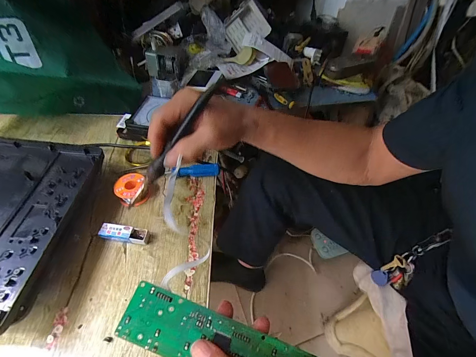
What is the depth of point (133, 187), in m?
0.418
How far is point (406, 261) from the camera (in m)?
0.441
